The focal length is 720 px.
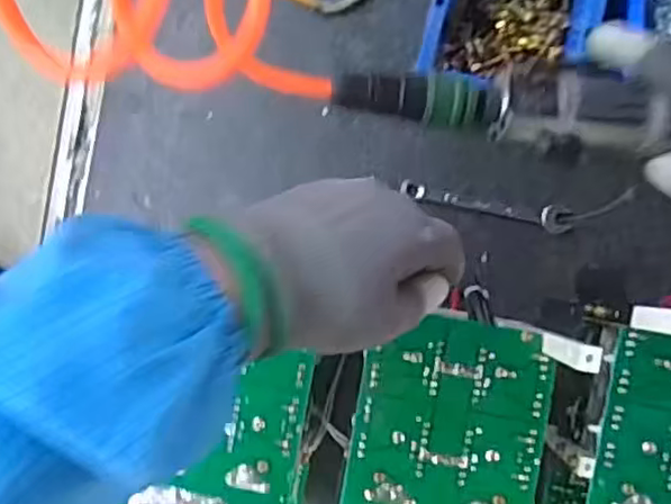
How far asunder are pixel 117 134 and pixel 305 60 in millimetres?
167

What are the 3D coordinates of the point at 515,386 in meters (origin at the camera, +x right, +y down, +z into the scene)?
(0.107, 0.080, 0.439)

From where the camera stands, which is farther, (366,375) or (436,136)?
(436,136)

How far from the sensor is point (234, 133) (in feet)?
1.923

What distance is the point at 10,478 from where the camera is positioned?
0.221 m

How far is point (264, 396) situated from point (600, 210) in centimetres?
30.1

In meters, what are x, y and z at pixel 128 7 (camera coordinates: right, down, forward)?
(-0.180, -0.212, 0.622)

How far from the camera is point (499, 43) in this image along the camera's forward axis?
0.554 meters

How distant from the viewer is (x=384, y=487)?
43.9 cm

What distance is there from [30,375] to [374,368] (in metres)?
0.260

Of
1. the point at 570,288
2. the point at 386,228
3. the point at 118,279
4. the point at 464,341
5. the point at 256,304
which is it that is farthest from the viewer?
the point at 570,288

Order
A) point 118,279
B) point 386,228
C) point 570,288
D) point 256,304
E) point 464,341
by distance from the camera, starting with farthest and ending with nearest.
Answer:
point 570,288 → point 464,341 → point 386,228 → point 256,304 → point 118,279

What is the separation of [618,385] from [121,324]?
0.314 meters

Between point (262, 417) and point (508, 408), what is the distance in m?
0.149

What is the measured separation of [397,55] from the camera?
0.605 m

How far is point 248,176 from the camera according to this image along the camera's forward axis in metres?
0.586

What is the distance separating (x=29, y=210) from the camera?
23.88 inches

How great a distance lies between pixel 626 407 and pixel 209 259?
0.919 feet

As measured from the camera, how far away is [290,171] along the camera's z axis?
0.581m

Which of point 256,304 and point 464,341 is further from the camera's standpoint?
point 464,341

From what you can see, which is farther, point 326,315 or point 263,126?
point 263,126

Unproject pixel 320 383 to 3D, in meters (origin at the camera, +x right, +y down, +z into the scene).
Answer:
(-0.011, 0.097, 0.533)

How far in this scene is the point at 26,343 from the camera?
22.0cm
